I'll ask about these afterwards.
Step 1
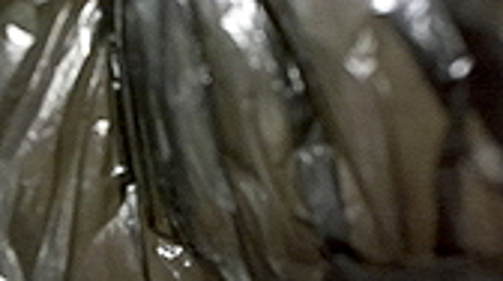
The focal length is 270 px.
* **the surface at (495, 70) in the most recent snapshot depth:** 10 cm
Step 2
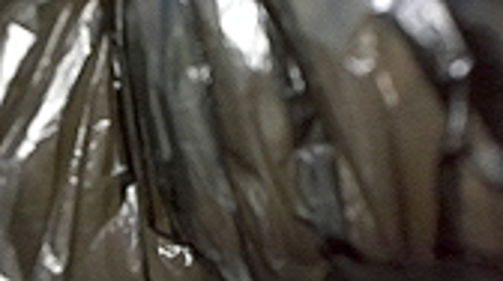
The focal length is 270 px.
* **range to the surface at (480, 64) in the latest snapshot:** 10 cm
